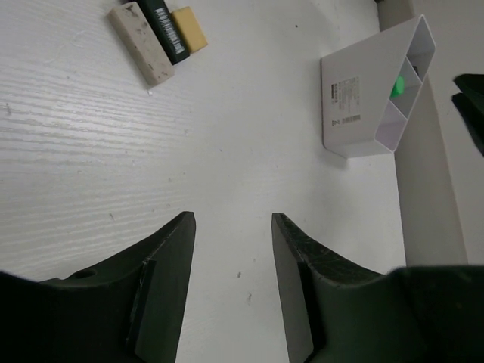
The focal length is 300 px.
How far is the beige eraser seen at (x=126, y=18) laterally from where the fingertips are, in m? Left 0.073 m.
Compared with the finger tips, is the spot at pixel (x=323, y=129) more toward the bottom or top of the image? Top.
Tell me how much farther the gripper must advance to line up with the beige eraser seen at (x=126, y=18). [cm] 13.0 cm.
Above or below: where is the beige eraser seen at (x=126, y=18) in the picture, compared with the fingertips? Above.
